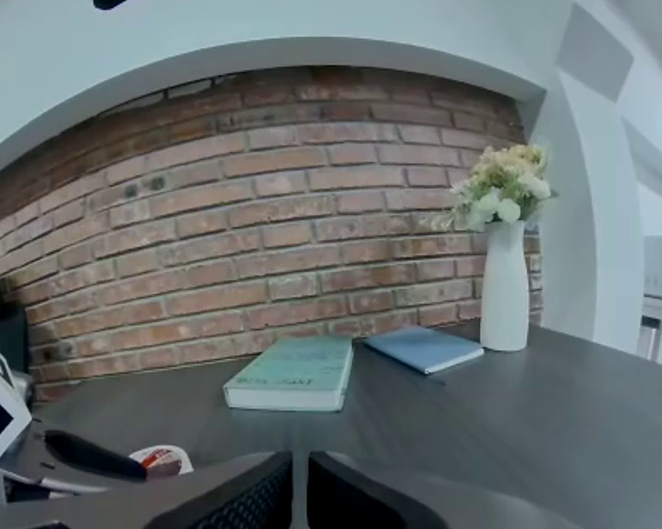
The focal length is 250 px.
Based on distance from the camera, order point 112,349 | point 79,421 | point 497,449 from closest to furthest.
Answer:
point 497,449
point 79,421
point 112,349

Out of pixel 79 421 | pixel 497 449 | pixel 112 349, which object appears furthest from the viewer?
pixel 112 349

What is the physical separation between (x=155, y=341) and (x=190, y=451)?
0.389 m

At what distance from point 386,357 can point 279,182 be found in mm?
442

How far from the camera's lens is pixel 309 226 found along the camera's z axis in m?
0.581

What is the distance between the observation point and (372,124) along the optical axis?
2.040ft

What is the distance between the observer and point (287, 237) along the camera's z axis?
1.873ft

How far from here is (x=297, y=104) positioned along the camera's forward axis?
58.8cm

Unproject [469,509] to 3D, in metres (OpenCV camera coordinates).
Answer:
(0.041, 0.064, 0.045)

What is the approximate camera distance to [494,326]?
0.428 meters

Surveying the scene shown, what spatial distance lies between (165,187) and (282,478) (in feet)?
2.086

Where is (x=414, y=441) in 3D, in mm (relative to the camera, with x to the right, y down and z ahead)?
(92, 177, 214)

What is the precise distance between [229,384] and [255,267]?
0.952 feet

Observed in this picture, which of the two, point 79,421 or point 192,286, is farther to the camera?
point 192,286

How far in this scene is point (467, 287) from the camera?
0.656 meters

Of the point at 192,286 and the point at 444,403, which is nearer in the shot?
the point at 444,403

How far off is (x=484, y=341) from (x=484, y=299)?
8.1cm

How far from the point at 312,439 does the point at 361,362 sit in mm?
222

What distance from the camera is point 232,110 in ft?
1.832

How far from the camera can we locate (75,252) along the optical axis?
1.530ft

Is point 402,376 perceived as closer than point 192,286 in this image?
Yes

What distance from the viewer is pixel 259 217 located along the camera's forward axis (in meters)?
0.561

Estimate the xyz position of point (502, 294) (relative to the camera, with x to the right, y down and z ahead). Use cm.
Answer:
(31.6, 4.1, 42.3)
